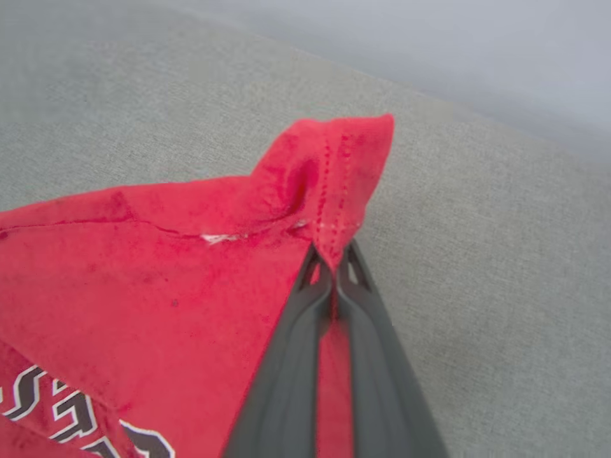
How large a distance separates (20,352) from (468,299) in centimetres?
33.0

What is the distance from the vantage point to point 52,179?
0.279 metres

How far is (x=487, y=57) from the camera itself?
37.2 cm

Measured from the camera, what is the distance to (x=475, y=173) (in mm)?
269

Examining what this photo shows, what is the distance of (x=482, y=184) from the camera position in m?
0.265

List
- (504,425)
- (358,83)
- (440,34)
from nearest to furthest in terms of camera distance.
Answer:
1. (504,425)
2. (358,83)
3. (440,34)

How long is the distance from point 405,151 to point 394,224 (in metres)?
0.075

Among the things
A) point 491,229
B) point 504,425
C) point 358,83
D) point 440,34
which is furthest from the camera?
point 440,34

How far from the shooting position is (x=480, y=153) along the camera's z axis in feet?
0.909

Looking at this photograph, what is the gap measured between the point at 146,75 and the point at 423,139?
279mm

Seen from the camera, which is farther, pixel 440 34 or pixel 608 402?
pixel 440 34

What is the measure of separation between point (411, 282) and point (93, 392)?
0.776 ft

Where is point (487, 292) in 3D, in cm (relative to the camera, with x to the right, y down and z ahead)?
(14.2, 5.0, 23.3)

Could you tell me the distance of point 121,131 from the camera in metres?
0.291

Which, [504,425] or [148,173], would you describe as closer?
[504,425]

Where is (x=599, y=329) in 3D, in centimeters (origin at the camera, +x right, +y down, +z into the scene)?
(23.1, 8.0, 22.1)

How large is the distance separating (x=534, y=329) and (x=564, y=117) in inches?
13.28

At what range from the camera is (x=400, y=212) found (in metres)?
0.256

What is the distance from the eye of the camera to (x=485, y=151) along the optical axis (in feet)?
0.913

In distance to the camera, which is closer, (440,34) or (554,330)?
(554,330)

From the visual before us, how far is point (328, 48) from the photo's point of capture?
471 mm

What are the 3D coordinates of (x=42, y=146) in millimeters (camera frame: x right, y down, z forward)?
(-238, -75, 291)

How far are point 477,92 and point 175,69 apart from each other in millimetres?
391
